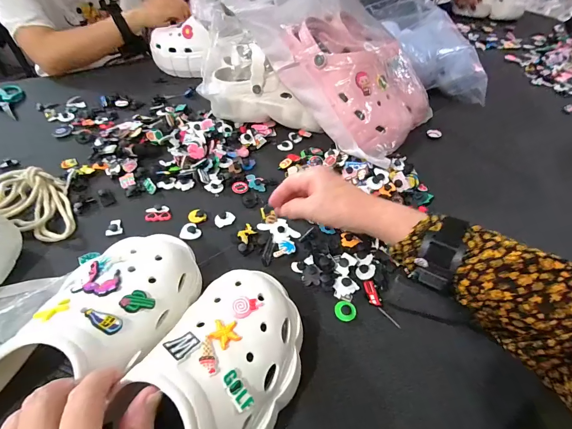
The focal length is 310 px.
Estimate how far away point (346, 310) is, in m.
0.36
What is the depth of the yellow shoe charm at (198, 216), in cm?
44.9
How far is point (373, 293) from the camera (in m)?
0.37
